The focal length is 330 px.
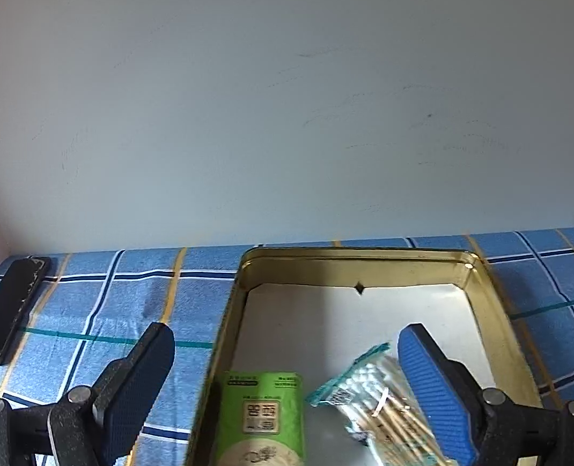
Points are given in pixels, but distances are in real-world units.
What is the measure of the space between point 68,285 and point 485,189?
18.38 inches

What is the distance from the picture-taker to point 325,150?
28.8cm

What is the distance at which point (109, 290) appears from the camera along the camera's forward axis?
0.965 feet

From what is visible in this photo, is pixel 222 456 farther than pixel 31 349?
No

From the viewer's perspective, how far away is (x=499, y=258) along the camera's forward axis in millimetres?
305

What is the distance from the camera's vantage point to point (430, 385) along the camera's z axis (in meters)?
0.082

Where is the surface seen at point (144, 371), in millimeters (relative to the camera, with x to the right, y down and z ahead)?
(-41, 39, 82)

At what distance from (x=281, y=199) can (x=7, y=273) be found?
36.0 centimetres

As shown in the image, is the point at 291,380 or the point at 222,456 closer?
the point at 222,456

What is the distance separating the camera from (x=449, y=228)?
33.9cm

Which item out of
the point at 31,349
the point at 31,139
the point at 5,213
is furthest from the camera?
the point at 5,213

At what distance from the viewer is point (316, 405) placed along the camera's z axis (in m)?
0.176

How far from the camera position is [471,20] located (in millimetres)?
212

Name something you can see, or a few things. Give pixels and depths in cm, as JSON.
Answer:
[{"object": "green tissue pack", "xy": [260, 426], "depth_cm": 15.9}, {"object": "gold tin tray", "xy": [356, 254], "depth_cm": 26.2}, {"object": "black phone", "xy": [5, 307], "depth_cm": 26.0}]

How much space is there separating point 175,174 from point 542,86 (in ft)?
1.266

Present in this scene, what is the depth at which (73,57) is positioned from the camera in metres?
0.221

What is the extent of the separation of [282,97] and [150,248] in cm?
21.5

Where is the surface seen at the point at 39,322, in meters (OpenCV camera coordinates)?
(-0.250, 0.090, 0.256)
